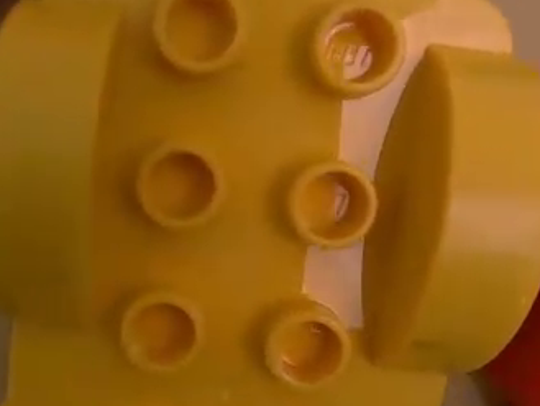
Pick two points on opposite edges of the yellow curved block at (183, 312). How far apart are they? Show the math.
Physical size ≈ 5.2 cm
Edge pixels: (2, 303), (511, 330)
Size in pixels = √((511 − 2)² + (330 − 303)²) = 510 px
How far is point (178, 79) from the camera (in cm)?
6.6
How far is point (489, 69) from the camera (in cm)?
6.3
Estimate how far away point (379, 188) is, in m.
0.069
